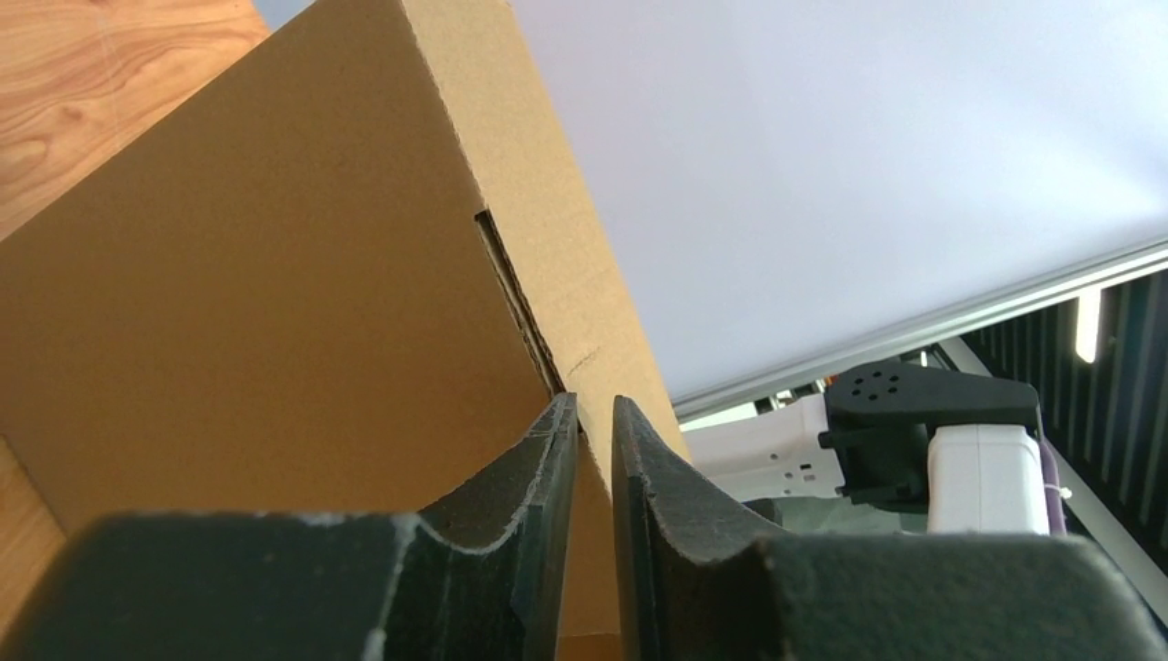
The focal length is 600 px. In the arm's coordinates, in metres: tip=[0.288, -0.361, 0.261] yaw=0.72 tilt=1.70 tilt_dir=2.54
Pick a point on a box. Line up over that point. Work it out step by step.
Box: pixel (314, 295)
Spot straight below the gripper: (465, 452)
Error right in the image ≈ -0.048 m
Error up in the image ≈ 0.027 m
Image right, in the arm's axes = (cos(yaw), sin(yaw)) = (cos(0.72), sin(0.72)) = (0.752, 0.659)
Image up, in the arm's axes = (-sin(yaw), cos(yaw)) = (-0.659, 0.752)
Move = error right * image right + error up * image up = -0.048 * (0.752, 0.659) + 0.027 * (-0.659, 0.752) = (-0.054, -0.011) m
Goal = tip + move = (0.288, -0.361) + (-0.054, -0.011) = (0.234, -0.372) m
Length of the move = sqrt((-0.054)^2 + (-0.011)^2) = 0.055 m
Lined up already (within 0.02 m)? 0.055 >= 0.02, so no
